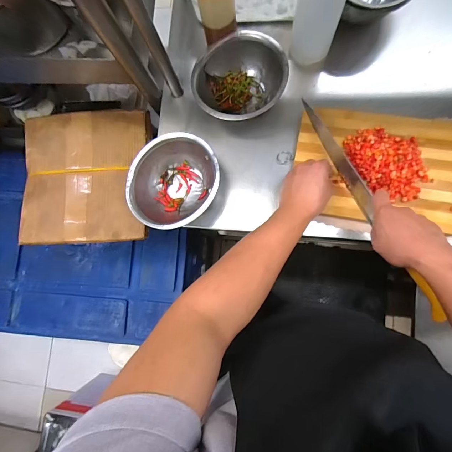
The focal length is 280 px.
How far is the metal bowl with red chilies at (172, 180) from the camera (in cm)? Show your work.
Opposite edges: (172, 132), (172, 229)
Physical size ≈ 18.8 cm
Apparent size = 229 − 132 = 97 px
Depth = focal length × physical size ÷ apparent size = 280 × 18.8 ÷ 97 = 54.3 cm
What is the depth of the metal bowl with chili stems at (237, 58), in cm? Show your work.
Opposite edges: (191, 75), (288, 75)
Physical size ≈ 18.9 cm
Apparent size = 288 − 191 = 97 px
Depth = focal length × physical size ÷ apparent size = 280 × 18.9 ÷ 97 = 54.6 cm
